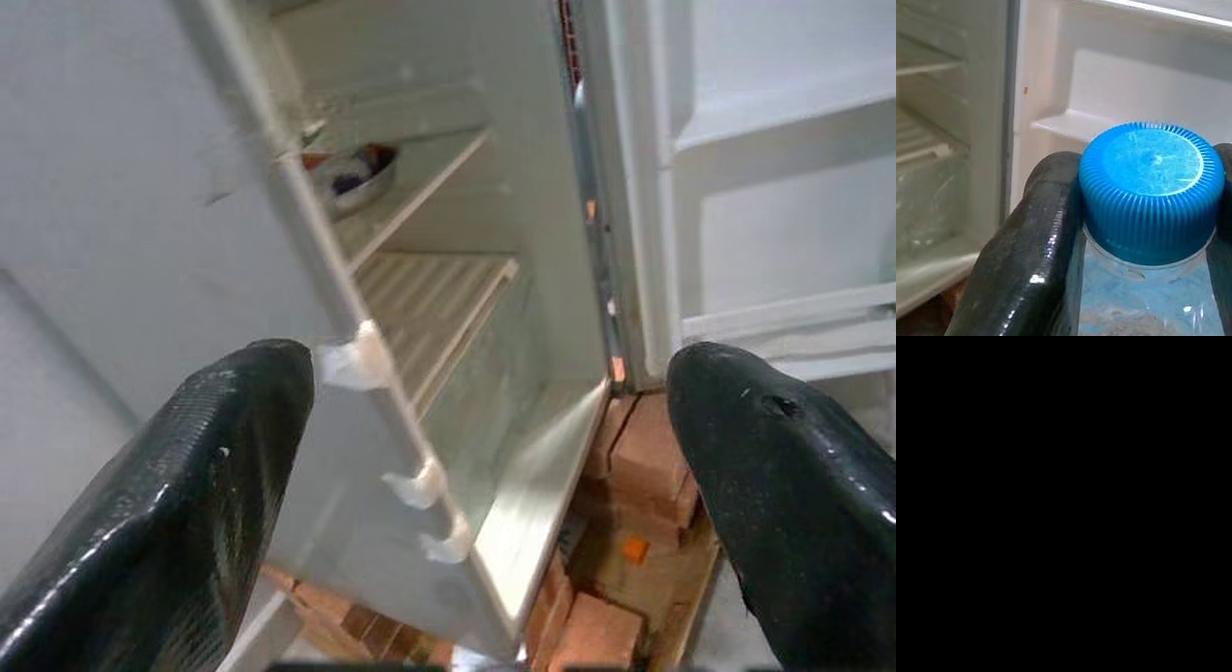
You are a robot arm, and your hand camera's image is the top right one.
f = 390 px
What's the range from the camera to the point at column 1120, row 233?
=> 76 mm.
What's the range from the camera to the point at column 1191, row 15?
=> 456 mm.
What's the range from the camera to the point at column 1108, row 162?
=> 81 mm.
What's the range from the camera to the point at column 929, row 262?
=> 846 mm.
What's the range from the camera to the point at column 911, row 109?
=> 887 mm.
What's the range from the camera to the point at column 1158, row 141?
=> 85 mm.
